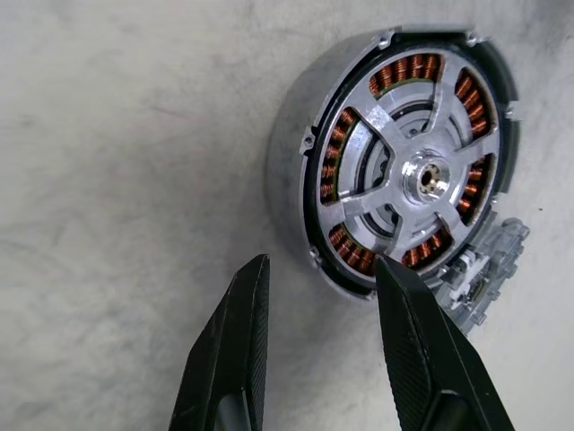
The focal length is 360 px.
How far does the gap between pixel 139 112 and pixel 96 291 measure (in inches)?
1.85

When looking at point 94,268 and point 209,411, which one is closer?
point 209,411

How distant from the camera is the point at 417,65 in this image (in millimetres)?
108

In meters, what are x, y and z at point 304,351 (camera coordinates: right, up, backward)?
(0.008, -0.052, -0.135)

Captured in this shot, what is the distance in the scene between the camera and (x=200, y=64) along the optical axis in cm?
9.1

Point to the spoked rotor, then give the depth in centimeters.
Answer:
(414, 177), 11.1 centimeters

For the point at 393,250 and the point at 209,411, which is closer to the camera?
the point at 209,411

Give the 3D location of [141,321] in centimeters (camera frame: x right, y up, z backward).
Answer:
(-4.0, -3.0, -10.0)

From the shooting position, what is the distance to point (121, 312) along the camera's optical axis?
9.6cm

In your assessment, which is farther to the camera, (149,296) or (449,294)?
(449,294)

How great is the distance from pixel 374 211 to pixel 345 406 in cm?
9.5

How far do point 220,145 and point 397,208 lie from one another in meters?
0.059

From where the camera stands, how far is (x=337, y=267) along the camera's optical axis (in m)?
0.112

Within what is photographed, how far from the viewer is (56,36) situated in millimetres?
74

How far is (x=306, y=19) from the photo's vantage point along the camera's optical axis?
0.100 metres

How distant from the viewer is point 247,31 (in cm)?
9.4

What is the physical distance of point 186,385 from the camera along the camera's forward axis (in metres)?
0.062

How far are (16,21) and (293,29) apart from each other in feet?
0.213
